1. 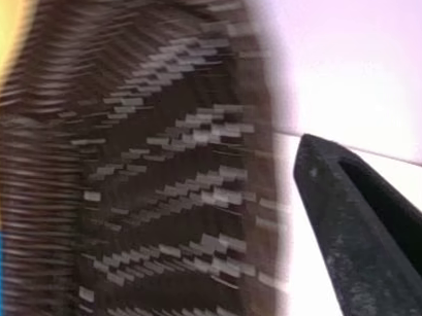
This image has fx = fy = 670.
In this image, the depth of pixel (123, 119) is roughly 27.9 centimetres.
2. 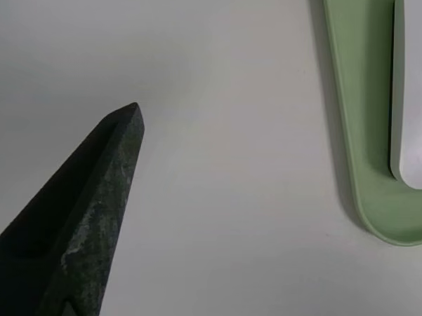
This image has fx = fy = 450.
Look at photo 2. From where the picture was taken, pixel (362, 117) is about 27.7 centimetres away.
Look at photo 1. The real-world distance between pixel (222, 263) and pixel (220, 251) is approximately 0.4 centimetres.
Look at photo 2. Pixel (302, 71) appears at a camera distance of 27.9 centimetres.
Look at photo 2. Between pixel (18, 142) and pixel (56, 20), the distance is 7.5 centimetres.
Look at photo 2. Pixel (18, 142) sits 27.9 centimetres from the camera.
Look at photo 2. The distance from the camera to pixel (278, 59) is 27.9 centimetres.
